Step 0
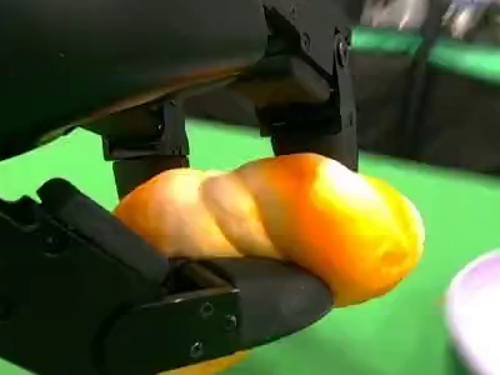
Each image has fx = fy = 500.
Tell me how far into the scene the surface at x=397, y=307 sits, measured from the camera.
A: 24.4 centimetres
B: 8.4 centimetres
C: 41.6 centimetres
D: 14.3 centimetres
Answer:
A
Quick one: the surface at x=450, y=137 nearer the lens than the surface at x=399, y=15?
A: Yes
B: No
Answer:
A
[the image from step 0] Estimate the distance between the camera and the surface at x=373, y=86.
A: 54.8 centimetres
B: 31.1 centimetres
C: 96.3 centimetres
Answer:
C
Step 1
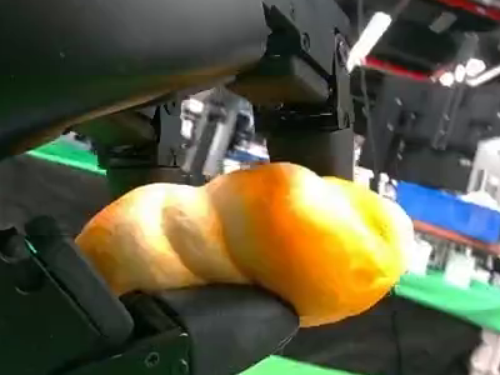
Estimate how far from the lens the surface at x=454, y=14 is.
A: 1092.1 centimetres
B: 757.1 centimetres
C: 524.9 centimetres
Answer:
C
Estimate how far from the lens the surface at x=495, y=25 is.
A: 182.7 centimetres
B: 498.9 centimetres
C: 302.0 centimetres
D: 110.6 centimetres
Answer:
B
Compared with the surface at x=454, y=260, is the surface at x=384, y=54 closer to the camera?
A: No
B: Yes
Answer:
A
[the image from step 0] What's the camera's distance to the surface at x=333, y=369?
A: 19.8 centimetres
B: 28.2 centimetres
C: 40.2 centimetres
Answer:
A
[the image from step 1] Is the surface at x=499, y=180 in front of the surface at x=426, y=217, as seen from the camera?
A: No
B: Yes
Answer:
A
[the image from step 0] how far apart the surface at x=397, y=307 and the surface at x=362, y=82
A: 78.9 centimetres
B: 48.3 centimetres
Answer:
A
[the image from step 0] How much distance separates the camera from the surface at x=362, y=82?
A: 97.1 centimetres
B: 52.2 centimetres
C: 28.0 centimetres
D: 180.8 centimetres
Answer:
A
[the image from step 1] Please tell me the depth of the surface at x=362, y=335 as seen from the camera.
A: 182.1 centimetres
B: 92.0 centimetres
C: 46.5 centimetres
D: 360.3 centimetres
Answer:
B
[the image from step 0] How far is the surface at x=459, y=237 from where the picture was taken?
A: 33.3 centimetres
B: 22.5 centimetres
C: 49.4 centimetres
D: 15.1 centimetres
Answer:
A
